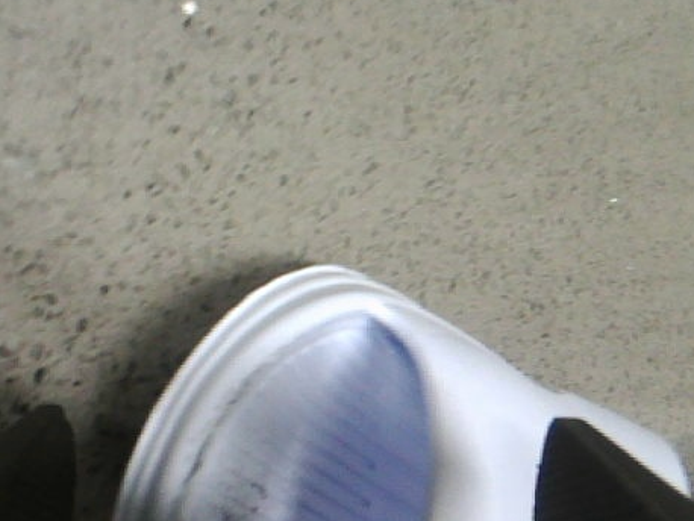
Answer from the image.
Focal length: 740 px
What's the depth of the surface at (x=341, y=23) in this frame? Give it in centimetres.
Maybe 20.0 centimetres.
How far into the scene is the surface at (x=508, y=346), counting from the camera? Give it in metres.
Somewhere near 0.238 metres.
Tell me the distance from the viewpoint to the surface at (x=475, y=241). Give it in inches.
Looks like 9.1 inches.
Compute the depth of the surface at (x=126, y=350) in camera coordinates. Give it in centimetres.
Around 14.5 centimetres.
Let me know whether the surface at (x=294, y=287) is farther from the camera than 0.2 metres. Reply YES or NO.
NO
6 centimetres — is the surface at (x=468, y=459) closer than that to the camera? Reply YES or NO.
NO
